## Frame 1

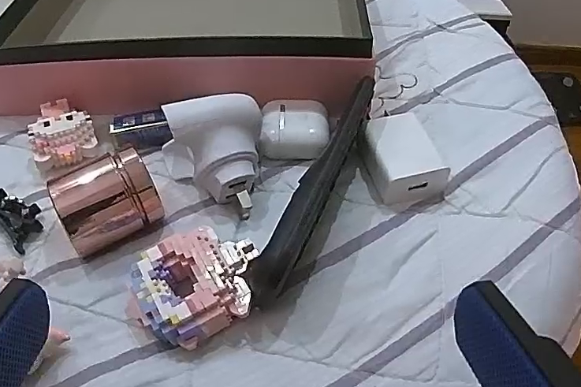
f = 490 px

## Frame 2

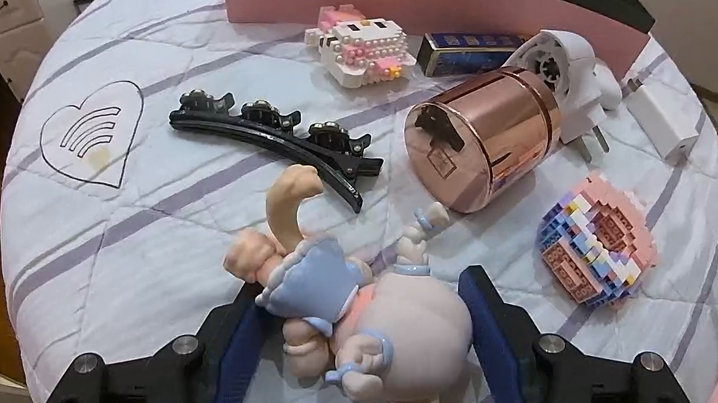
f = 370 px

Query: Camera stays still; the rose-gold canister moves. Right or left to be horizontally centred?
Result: left
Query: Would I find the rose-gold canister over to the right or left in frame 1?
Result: left
